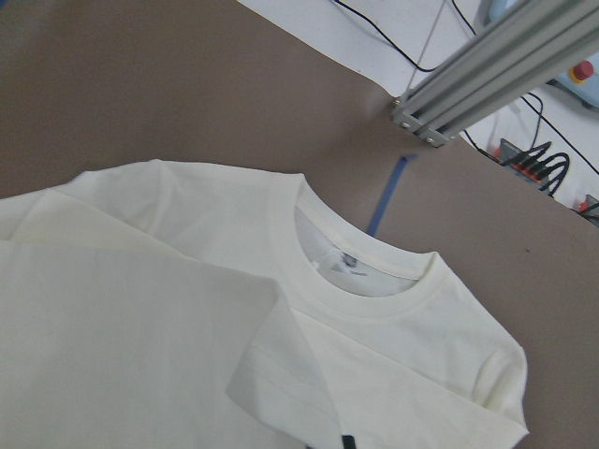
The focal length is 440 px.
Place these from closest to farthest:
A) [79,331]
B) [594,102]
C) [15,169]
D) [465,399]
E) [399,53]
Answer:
[79,331], [15,169], [465,399], [399,53], [594,102]

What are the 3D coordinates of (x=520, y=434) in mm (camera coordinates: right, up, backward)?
(228, -215, -448)

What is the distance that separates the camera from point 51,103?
14.34 inches

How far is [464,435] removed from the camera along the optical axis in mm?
428

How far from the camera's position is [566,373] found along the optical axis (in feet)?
1.581

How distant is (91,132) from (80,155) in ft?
0.075

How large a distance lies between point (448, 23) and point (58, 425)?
70.6cm

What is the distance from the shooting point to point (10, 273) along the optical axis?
12.00 inches

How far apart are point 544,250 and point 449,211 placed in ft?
0.437

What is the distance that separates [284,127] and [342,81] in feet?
0.289

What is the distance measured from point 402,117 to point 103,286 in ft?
1.067

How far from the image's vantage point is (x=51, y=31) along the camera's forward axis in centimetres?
37.6

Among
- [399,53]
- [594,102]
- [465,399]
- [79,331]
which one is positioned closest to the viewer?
[79,331]

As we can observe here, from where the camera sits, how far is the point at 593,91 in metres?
0.698

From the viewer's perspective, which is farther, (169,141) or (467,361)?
(467,361)

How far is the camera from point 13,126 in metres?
0.352

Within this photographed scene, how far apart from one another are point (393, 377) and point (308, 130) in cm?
25.5

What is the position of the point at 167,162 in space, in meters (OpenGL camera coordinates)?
(-0.118, 0.057, -0.385)

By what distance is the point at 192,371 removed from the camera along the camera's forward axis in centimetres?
30.6

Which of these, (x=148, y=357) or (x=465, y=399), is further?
(x=465, y=399)

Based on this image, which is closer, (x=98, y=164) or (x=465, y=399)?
(x=98, y=164)

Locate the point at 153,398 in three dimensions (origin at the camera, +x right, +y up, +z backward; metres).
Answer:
(-0.101, -0.118, -0.298)

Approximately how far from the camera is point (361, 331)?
41.4 cm
